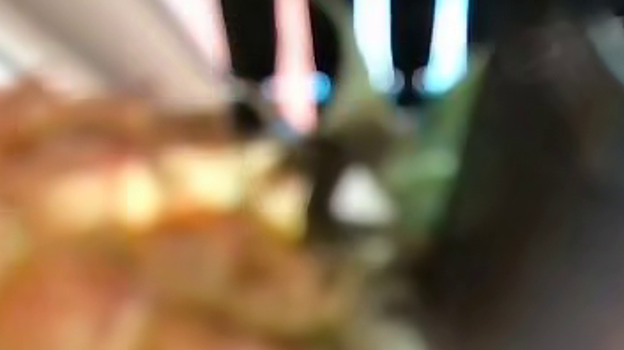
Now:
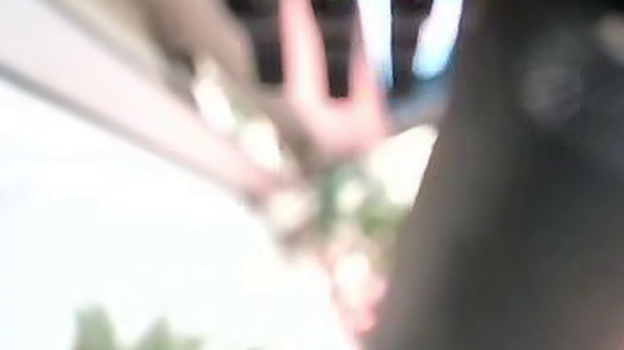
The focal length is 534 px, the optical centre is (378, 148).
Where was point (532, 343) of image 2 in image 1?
on the gripper
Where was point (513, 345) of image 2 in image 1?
on the gripper
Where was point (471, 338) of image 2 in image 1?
on the gripper
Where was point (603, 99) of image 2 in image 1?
on the gripper
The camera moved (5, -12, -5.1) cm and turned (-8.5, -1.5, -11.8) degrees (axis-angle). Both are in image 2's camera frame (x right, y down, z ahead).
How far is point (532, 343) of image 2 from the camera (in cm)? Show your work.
Same point in image 1: it moves with the camera, so can't triangulate
Depth ≈ 6.7 cm
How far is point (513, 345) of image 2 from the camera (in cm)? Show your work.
Same point in image 1: it moves with the camera, so can't triangulate
Depth ≈ 6.8 cm
